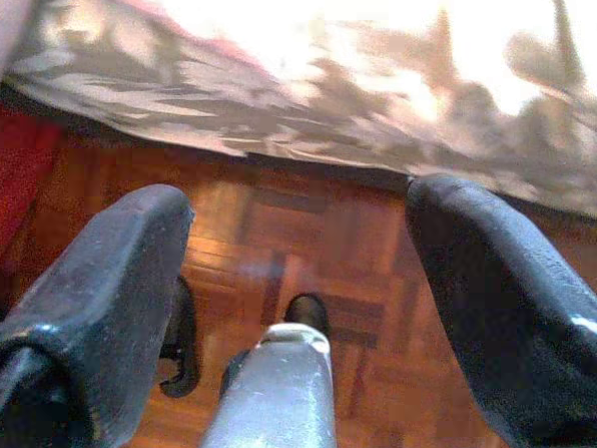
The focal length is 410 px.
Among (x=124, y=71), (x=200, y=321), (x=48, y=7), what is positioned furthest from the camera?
(x=200, y=321)

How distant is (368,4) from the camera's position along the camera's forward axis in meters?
0.281

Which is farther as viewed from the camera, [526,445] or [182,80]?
[182,80]

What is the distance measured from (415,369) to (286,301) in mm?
252

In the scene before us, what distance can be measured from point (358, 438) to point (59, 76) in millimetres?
682

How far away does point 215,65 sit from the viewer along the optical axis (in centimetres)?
31.4

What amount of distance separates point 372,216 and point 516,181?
0.259 meters

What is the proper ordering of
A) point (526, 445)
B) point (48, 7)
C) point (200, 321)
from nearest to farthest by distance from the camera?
point (526, 445), point (48, 7), point (200, 321)

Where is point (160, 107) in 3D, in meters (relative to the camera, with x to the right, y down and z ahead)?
(-0.143, -0.120, 0.409)

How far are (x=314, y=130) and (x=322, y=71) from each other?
0.337ft

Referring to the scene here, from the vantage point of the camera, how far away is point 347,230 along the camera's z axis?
69.5cm

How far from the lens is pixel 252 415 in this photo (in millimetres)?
185

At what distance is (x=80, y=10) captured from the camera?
0.280 m

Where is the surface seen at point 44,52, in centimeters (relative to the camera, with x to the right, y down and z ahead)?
(-19.7, -13.2, 30.3)

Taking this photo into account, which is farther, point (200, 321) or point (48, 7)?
point (200, 321)

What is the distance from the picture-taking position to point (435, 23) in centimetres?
28.6

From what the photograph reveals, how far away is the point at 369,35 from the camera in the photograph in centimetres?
29.1

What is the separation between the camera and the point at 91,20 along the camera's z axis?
11.29 inches

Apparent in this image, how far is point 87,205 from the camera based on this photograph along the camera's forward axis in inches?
26.77

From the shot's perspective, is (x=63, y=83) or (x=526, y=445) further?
(x=63, y=83)

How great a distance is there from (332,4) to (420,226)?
0.237 m

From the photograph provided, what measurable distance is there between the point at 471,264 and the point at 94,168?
725 mm

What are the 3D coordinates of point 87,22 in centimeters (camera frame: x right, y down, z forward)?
(-15.5, -14.8, 28.9)
